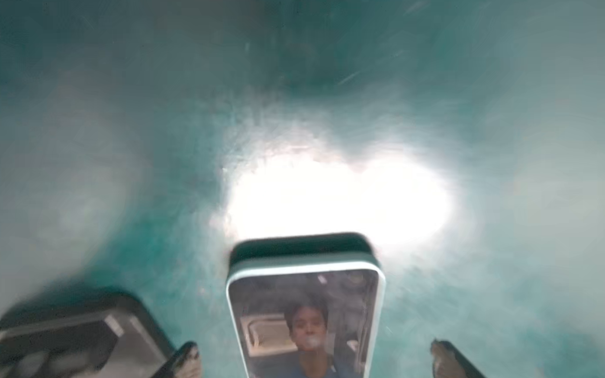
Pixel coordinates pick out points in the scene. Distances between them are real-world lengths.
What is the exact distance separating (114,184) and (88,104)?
0.028 m

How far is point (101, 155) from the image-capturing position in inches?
4.28

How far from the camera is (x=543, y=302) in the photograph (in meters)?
0.167

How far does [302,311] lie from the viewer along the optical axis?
0.144 metres

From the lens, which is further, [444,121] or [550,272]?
[550,272]

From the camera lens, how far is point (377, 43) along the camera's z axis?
0.095 m

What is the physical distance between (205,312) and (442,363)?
4.56 inches

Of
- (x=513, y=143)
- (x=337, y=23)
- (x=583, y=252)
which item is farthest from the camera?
(x=583, y=252)

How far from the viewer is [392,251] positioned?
14.0 centimetres

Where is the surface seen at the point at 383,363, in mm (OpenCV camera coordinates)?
(54, 108, 188)

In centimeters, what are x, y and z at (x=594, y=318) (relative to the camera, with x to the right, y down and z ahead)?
(18.9, 7.8, 17.8)

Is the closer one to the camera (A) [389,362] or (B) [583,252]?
(B) [583,252]

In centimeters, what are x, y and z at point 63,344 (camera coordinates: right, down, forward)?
(-10.2, 6.3, 12.9)

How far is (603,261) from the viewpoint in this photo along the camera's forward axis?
152 millimetres

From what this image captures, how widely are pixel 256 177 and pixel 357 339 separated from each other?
0.105 meters

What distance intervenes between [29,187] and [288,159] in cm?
9.7

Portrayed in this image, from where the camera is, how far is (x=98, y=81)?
0.317 feet

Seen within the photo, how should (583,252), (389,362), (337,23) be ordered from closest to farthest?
(337,23)
(583,252)
(389,362)

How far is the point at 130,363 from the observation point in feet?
0.520

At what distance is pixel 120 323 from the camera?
0.463 ft

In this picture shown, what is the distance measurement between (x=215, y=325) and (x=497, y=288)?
0.158m

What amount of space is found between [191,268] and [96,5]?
0.323ft
